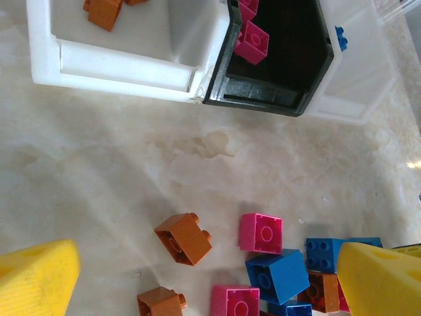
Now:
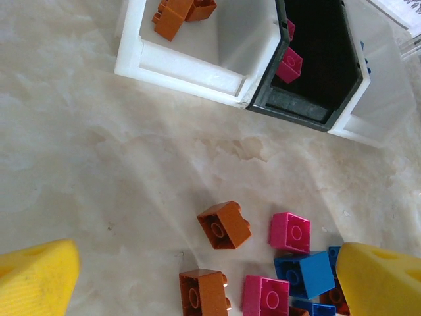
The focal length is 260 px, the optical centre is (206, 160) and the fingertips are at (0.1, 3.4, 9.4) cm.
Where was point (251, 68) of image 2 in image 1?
[201, 57]
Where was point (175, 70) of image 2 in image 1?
[108, 71]
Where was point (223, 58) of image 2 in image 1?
[175, 45]
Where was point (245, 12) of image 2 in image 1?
out of view
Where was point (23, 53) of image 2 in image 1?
out of view
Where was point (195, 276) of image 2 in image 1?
[150, 302]
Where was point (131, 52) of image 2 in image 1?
[45, 56]
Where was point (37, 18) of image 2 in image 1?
out of view
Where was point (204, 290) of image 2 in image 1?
out of view
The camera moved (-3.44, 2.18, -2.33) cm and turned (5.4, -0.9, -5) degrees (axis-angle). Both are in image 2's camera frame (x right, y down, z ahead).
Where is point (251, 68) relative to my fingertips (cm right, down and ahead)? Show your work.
Match in image 1: (201, 57)
Lens distortion: small
Corrected for the turn = (201, 57) rotated by (-5.4, 0.9, 5) degrees = (213, 85)
Shift in x = 213 - 251 = -38 px
Pixels from centre = 213 - 206 = 7 px
Depth = (focal length * move right - pixels from centre * move ahead) / shift = (260 * (-3.44) - 7 * (-2.33)) / (-38) = (-894.4 - (-16.31)) / (-38) = -878.09 / (-38) = 23.1 cm
Right of the camera = (x - centre x) * depth / focal length = (251 - 206) * 23.1 / 260 = 4.0 cm
Down from the camera = (y - centre y) * depth / focal length = (68 - 160) * 23.1 / 260 = -8.2 cm
From the fingertips = (right, down, depth) - fingertips = (4.0, -8.2, 23.1) - (0.1, 3.4, 9.4) = (3.9, -11.6, 13.7) cm
Between the fingers? no
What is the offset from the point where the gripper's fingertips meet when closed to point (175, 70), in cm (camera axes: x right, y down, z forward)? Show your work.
Match in image 1: (108, 71)
Lens distortion: small
Corrected for the turn = (108, 71) rotated by (-5.4, 0.9, 5) degrees = (122, 90)
Shift in x = 122 - 175 = -53 px
Pixels from centre = 122 - 206 = -84 px
Depth = (focal length * move right - pixels from centre * move ahead) / shift = (260 * (-3.44) - (-84) * (-2.33)) / (-53) = (-894.4 - 195.72) / (-53) = -1090.12 / (-53) = 20.6 cm
Right of the camera = (x - centre x) * depth / focal length = (175 - 206) * 20.6 / 260 = -2.5 cm
Down from the camera = (y - centre y) * depth / focal length = (70 - 160) * 20.6 / 260 = -7.1 cm
From the fingertips = (right, down, depth) - fingertips = (-2.5, -7.1, 20.6) - (0.1, 3.4, 9.4) = (-2.6, -10.5, 11.2) cm
Between the fingers? no
